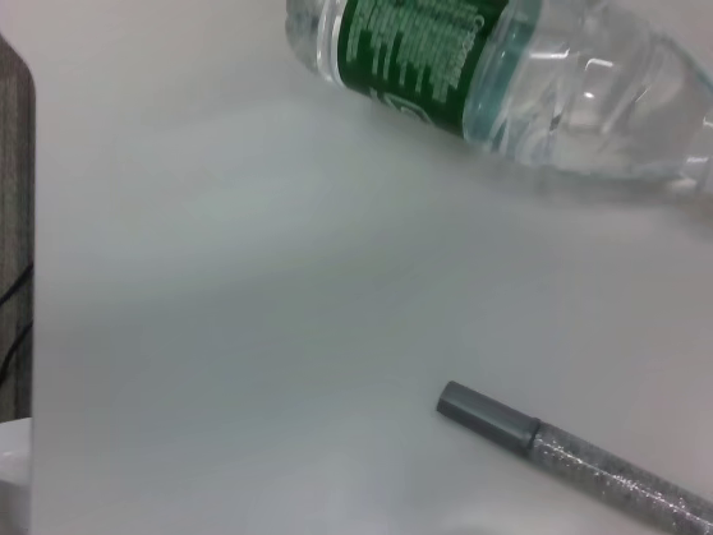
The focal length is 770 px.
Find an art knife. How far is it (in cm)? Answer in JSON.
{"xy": [585, 452], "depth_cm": 25.0}
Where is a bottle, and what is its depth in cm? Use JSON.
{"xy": [509, 65], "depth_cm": 25.6}
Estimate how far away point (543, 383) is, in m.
0.264
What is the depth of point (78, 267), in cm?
32.9
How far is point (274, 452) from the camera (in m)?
0.278
